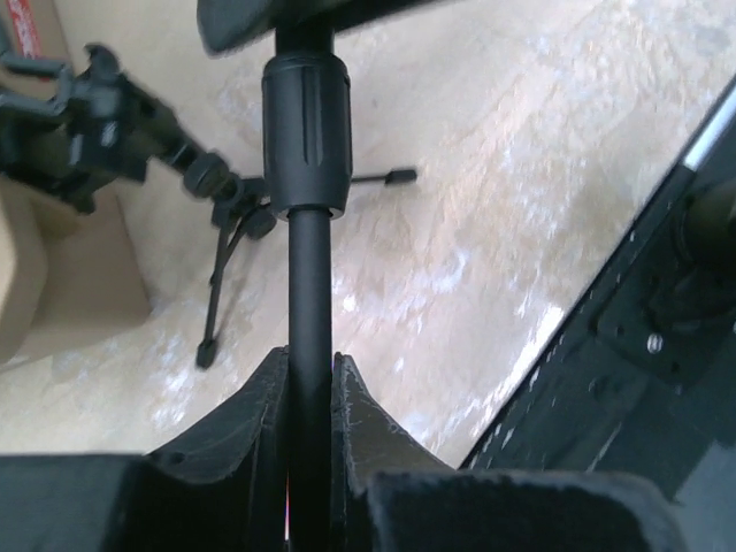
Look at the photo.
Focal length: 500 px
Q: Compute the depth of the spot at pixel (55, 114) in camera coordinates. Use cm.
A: 15.5
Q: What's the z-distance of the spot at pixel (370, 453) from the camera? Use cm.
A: 7.5
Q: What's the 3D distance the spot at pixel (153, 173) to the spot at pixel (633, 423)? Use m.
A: 0.371
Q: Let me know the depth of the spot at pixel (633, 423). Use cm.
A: 32.0
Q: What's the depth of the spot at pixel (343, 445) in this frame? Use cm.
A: 8.1
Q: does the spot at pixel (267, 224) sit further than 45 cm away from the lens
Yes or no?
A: no
